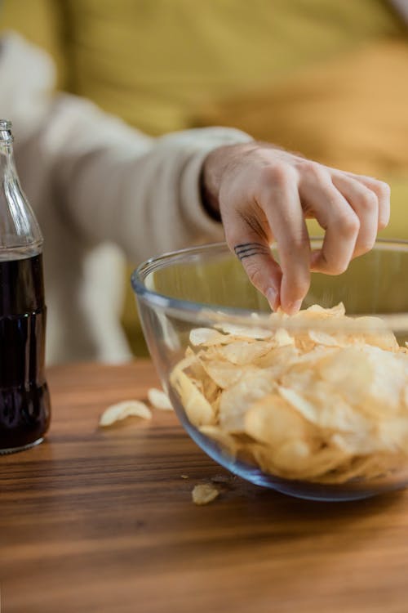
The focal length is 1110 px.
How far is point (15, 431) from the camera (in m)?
0.73
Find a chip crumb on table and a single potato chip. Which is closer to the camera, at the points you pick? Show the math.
Chip crumb on table: at (124, 412), depth ≈ 77.5 cm
Single potato chip: at (192, 400), depth ≈ 63.9 cm
Comparison: 63.9 < 77.5
Answer: single potato chip
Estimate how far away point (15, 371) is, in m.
0.73
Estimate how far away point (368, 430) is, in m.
0.59
